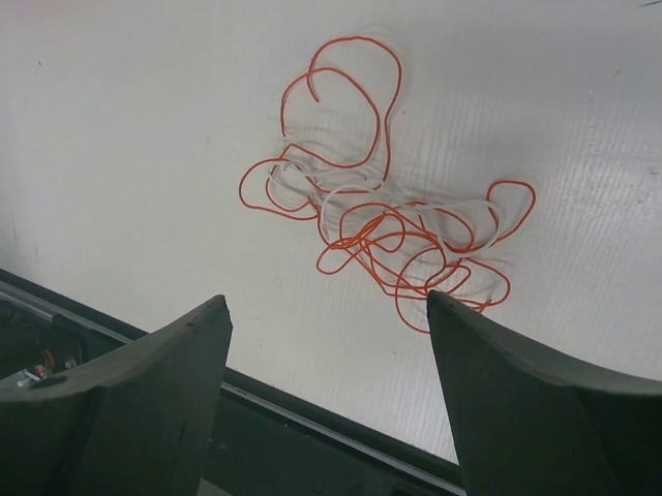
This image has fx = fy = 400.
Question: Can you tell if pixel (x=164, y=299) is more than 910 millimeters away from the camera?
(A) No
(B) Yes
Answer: (A) No

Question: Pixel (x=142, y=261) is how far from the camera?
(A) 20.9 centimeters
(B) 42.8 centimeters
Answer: (B) 42.8 centimeters

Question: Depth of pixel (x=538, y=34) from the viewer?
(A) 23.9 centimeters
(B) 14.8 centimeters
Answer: (A) 23.9 centimeters

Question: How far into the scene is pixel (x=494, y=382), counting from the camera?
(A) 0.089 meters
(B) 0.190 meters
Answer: (A) 0.089 meters

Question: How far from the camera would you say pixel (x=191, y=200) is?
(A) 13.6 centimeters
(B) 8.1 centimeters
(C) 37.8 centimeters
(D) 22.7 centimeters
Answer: (C) 37.8 centimeters

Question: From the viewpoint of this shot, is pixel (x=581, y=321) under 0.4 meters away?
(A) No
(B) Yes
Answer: (B) Yes

